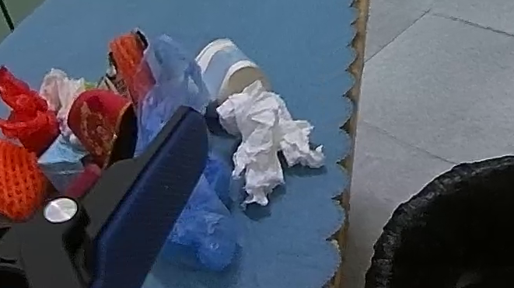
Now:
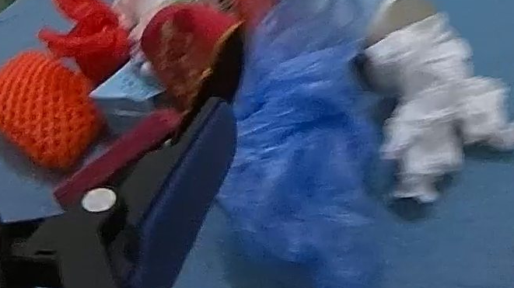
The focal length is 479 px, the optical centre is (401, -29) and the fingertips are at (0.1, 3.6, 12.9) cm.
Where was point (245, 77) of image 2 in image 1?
[139, 136]
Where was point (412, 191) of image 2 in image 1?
[253, 198]
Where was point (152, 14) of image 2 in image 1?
[72, 99]
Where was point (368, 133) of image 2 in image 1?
[220, 163]
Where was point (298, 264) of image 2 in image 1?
[184, 246]
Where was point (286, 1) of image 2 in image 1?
[158, 84]
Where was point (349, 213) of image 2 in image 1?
[212, 213]
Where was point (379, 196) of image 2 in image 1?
[236, 204]
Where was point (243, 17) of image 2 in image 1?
[133, 97]
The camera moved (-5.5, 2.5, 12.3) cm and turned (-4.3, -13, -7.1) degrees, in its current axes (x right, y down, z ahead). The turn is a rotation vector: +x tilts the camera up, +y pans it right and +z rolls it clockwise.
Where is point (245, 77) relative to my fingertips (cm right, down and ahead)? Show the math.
In image 1: (139, 136)
Lens distortion: too large to triangulate
Estimated depth ≈ 21.2 cm
Right of the camera ≈ -7.3 cm
Down from the camera ≈ 5.0 cm
From the fingertips = (right, down, depth) - fingertips = (-7.3, 5.0, 21.2) - (0.1, 3.6, 12.9) = (-7.4, 1.4, 8.3) cm
Between the fingers? no
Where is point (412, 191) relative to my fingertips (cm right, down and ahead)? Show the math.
In image 1: (253, 198)
Lens distortion: too large to triangulate
Estimated depth ≈ 20.1 cm
Right of the camera ≈ 0.5 cm
Down from the camera ≈ 10.0 cm
From the fingertips = (right, down, depth) - fingertips = (0.5, 10.0, 20.1) - (0.1, 3.6, 12.9) = (0.4, 6.4, 7.2) cm
Between the fingers? no
